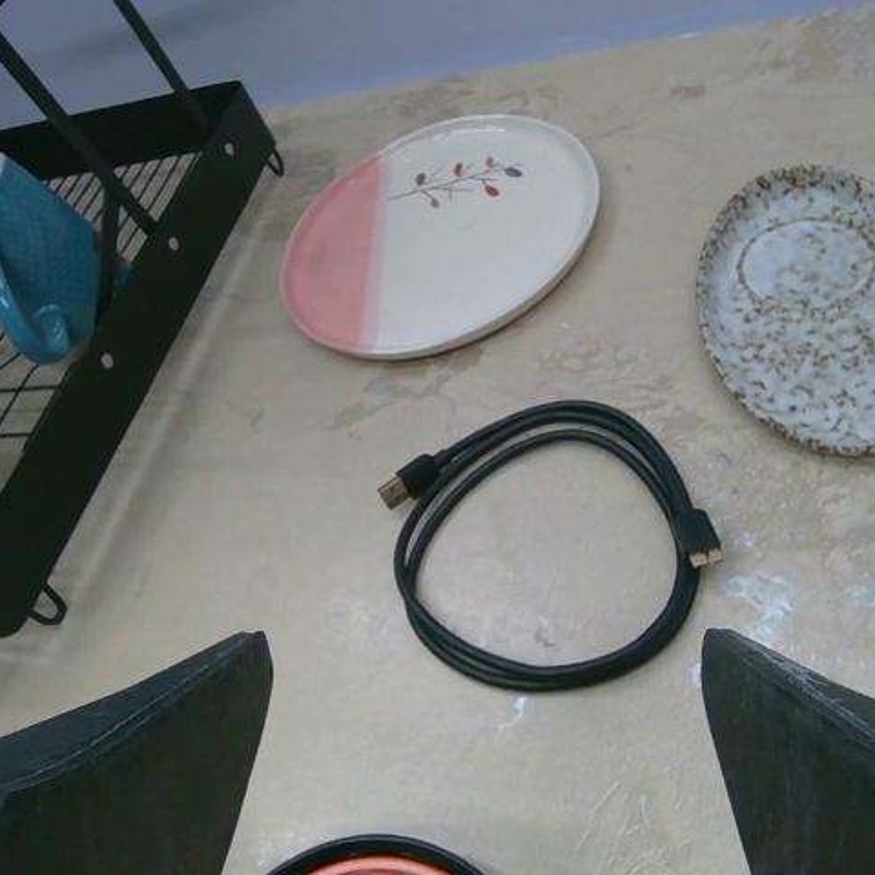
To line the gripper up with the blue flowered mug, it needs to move 270 mm left.
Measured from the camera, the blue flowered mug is 458 mm away.
